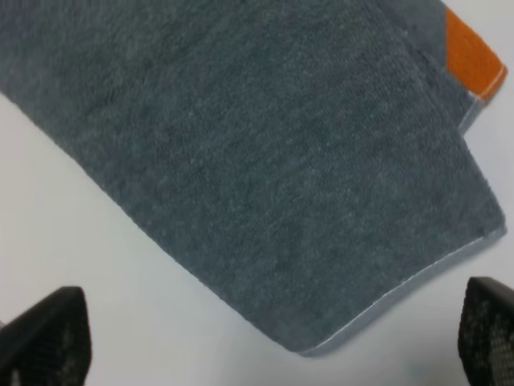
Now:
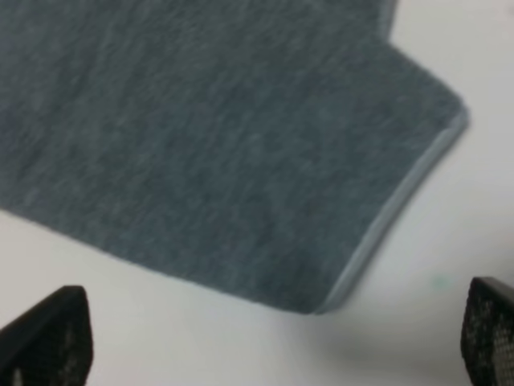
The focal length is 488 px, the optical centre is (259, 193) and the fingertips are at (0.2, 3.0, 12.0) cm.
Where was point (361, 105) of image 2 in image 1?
[417, 184]
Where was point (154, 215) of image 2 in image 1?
[194, 201]
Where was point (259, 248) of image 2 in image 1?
[276, 272]
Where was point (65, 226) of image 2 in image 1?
[104, 176]
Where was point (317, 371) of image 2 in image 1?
out of view
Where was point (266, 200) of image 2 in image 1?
[299, 231]
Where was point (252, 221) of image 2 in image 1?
[279, 245]
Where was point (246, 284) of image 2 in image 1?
[249, 300]
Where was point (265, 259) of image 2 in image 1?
[276, 284]
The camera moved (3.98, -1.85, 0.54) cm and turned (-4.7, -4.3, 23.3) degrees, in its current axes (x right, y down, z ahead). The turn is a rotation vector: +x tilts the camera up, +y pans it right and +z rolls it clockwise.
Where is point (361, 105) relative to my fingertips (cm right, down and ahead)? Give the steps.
In image 1: (417, 184)
Lens distortion: small
Corrected for the turn = (417, 184) rotated by (4.7, 4.3, -23.3) degrees = (434, 72)
Shift in x = 434 - 361 = 73 px
Pixels from centre = 434 - 259 = 175 px
Depth = (focal length * move right - pixels from centre * move ahead) / shift = (488 * 3.98 - 175 * 0.54) / 73 = (1942.24 - 94.5) / 73 = 1847.74 / 73 = 25.3 cm
Right of the camera = (x - centre x) * depth / focal length = (361 - 259) * 25.3 / 488 = 5.3 cm
Down from the camera = (y - centre y) * depth / focal length = (105 - 193) * 25.3 / 488 = -4.6 cm
From the fingertips = (right, down, depth) - fingertips = (5.3, -4.6, 25.3) - (0.2, 3.0, 12.0) = (5.1, -7.6, 13.3) cm
Between the fingers? no
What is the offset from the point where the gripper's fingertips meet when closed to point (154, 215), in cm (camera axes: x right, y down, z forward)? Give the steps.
In image 1: (194, 201)
Lens distortion: small
Corrected for the turn = (194, 201) rotated by (4.7, 4.3, -23.3) degrees = (230, 180)
Shift in x = 230 - 154 = 76 px
Pixels from centre = 230 - 259 = -29 px
Depth = (focal length * move right - pixels from centre * move ahead) / shift = (488 * 3.98 - (-29) * 0.54) / 76 = (1942.24 - (-15.66)) / 76 = 1957.9 / 76 = 25.8 cm
Right of the camera = (x - centre x) * depth / focal length = (154 - 259) * 25.8 / 488 = -5.6 cm
Down from the camera = (y - centre y) * depth / focal length = (215 - 193) * 25.8 / 488 = 1.2 cm
From the fingertips = (right, down, depth) - fingertips = (-5.6, 1.2, 25.8) - (0.2, 3.0, 12.0) = (-5.8, -1.8, 13.8) cm
Between the fingers? no
